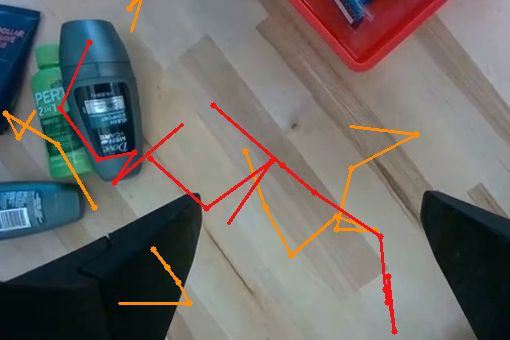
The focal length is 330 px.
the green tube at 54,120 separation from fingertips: 22.4 centimeters.
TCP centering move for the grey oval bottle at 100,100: 13.7 centimeters to the left, 1.3 centimeters up.
